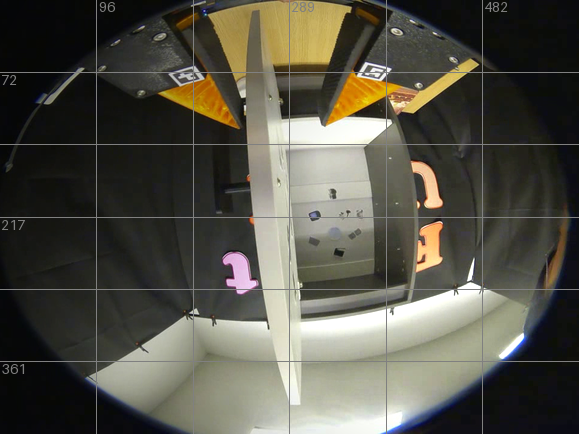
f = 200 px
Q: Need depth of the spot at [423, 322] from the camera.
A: 50.7 centimetres
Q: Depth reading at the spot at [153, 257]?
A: 34.7 centimetres
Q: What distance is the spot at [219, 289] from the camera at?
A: 40.1 centimetres
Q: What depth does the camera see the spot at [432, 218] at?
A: 39.9 centimetres
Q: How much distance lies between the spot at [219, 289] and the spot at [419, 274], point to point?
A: 50.5 centimetres
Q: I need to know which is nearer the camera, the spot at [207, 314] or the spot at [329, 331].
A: the spot at [207, 314]
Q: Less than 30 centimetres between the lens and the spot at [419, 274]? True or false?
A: false
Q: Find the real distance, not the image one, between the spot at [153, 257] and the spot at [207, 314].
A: 21.6 centimetres
